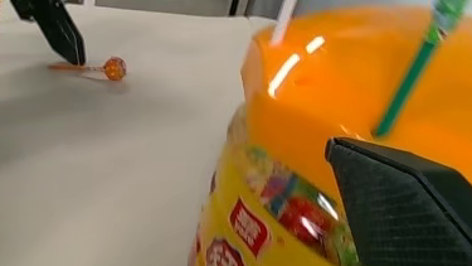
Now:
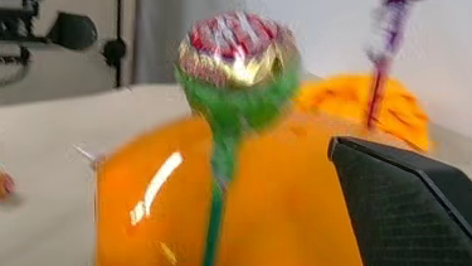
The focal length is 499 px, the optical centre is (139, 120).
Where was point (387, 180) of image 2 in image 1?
on the gripper
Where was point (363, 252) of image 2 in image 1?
on the gripper
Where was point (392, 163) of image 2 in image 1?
on the gripper
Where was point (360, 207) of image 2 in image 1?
on the gripper
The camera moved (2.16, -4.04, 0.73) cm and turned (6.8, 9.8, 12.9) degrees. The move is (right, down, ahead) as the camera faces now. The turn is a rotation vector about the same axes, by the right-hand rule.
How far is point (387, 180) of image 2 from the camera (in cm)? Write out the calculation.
In image 1: it moves with the camera, so can't triangulate
Depth ≈ 8.3 cm
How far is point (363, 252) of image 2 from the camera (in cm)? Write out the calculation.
In image 1: it moves with the camera, so can't triangulate
Depth ≈ 9.1 cm
